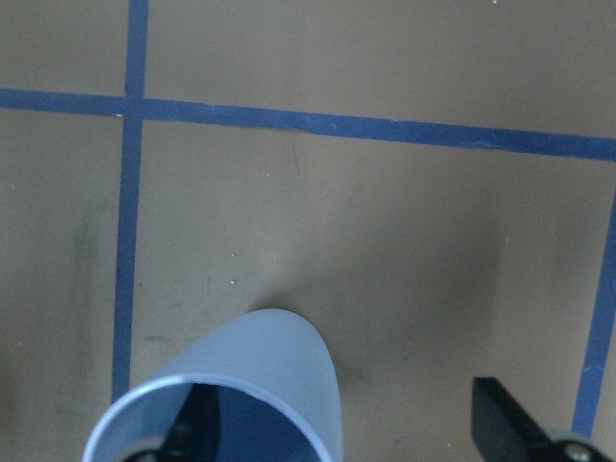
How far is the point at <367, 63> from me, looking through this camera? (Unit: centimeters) 20.7 cm.
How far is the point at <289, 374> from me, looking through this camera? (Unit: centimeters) 13.7 cm.
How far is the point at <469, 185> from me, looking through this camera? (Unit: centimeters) 20.9 cm.
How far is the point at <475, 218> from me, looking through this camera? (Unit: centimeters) 21.0 cm.
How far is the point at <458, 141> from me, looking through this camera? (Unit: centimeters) 20.7 cm.
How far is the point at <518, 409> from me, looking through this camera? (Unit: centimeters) 12.3 cm.
